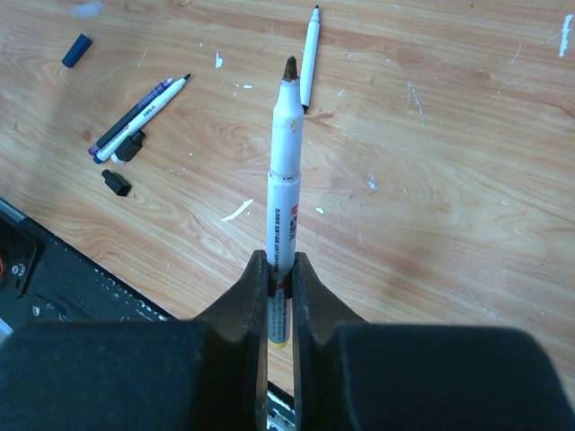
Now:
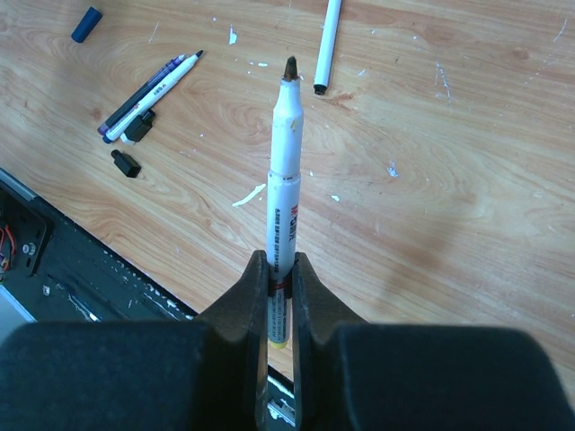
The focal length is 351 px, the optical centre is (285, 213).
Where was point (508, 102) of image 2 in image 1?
[475, 118]
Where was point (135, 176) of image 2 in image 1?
[125, 195]
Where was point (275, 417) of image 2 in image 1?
[268, 426]
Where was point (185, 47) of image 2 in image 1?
[173, 71]
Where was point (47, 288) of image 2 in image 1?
[36, 309]
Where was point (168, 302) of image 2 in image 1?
[160, 317]
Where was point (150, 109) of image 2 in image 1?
[140, 130]
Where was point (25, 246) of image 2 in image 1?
[14, 267]
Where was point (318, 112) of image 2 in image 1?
hidden
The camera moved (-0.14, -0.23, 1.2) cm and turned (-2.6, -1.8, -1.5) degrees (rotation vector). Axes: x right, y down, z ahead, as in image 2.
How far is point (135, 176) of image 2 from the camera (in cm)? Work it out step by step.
Match in image 1: (125, 195)
Lens distortion: small
Without the rotation = (125, 195) rotated by (2.6, 1.8, 1.5) degrees = (138, 175)
Disparity in x = 138 - 135 = 3 px, too small to triangulate
Depth by eye: about 33.4 cm
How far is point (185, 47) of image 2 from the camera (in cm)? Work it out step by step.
Match in image 1: (173, 71)
Lens distortion: small
Without the rotation = (173, 71) rotated by (2.6, 1.8, 1.5) degrees = (187, 51)
Disparity in y = 51 - 47 = 4 px, too small to triangulate
Depth by eye: about 31.6 cm
